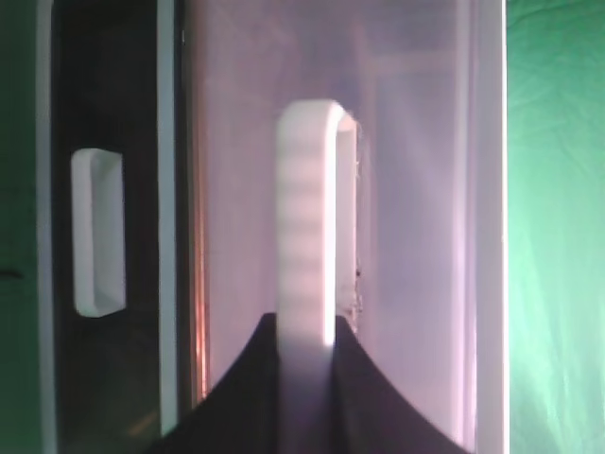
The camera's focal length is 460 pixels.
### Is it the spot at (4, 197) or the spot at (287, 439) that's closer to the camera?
The spot at (287, 439).

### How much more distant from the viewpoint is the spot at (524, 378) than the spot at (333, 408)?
34.5 centimeters.

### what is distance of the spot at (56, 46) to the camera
33.1 centimeters.

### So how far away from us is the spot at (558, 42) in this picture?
40.5 centimeters.

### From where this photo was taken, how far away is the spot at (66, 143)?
33.6 centimeters.

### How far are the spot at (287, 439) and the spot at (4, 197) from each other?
30.3 centimeters.

